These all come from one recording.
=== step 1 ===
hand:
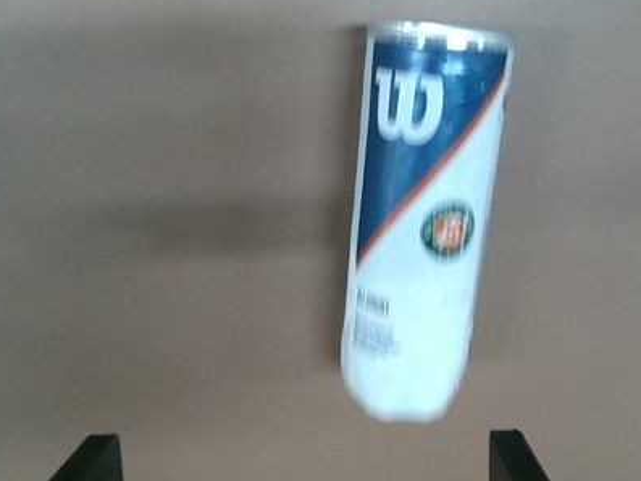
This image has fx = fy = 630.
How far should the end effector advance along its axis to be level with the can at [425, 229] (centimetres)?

About 15.4 cm.

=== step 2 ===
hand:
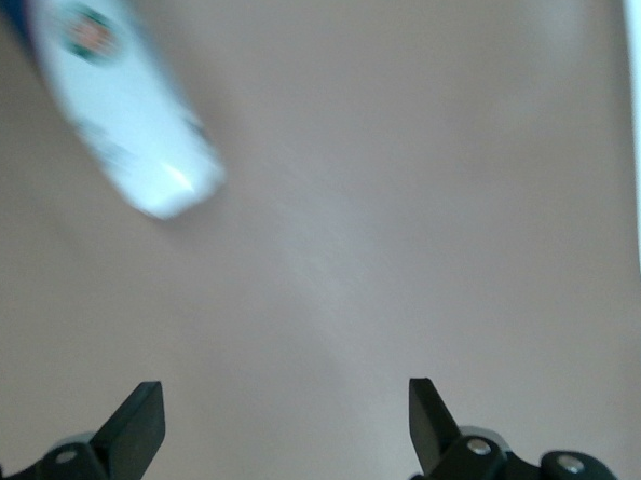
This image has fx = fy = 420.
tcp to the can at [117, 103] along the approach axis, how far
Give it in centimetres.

About 14.0 cm.

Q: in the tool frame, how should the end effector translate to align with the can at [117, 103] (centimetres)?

12.3 cm to the left, 13.5 cm up.

